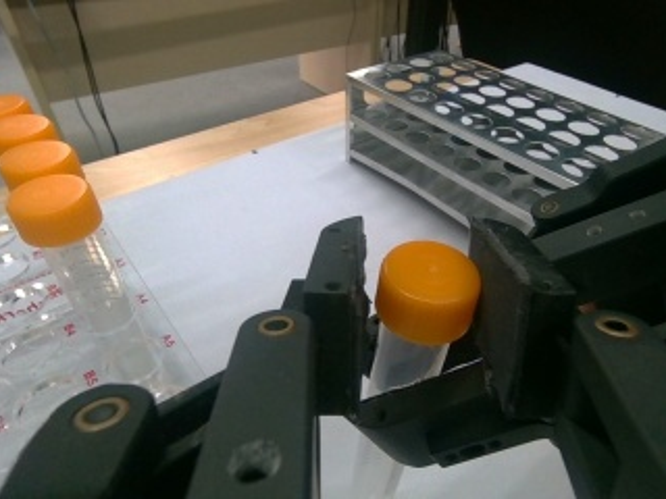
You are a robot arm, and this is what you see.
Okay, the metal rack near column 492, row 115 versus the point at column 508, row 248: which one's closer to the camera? the point at column 508, row 248
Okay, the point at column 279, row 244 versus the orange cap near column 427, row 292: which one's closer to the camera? the orange cap near column 427, row 292
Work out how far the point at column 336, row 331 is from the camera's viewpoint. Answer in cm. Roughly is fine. 8 cm
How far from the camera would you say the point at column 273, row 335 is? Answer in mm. 70 mm
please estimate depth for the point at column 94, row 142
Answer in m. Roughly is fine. 1.67 m
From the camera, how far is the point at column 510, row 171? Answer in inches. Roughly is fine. 11 in
